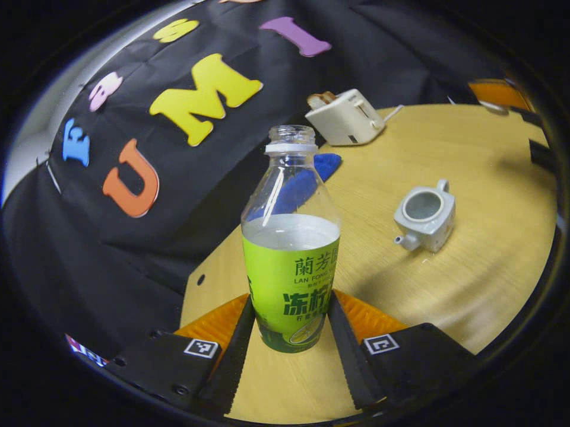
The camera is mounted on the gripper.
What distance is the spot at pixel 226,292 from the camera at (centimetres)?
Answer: ~39.1 cm.
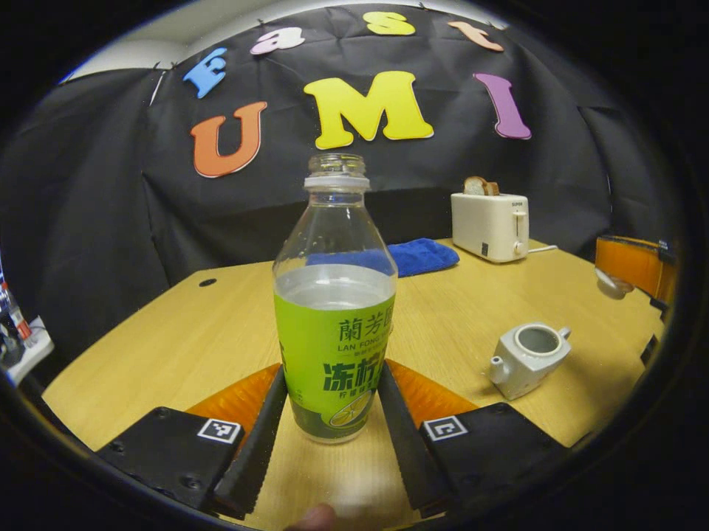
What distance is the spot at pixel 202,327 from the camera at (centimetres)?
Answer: ~30.0 cm.
